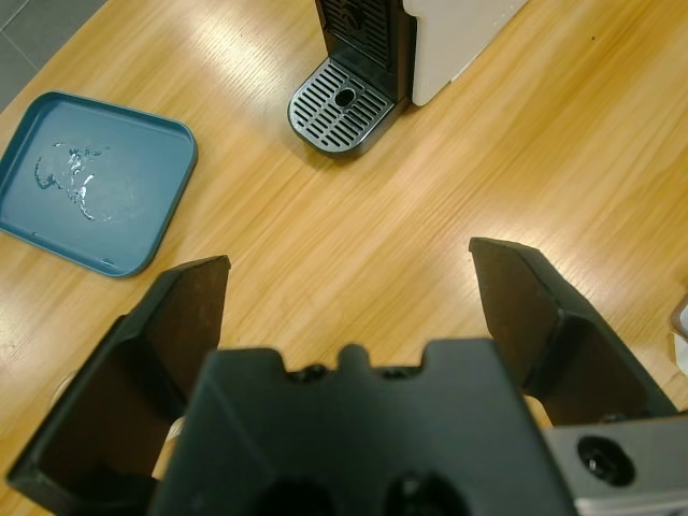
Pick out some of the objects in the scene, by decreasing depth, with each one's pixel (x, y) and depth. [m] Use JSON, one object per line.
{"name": "blue plastic tray", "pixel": [98, 186], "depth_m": 0.335}
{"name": "black coffee machine", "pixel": [384, 56], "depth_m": 0.246}

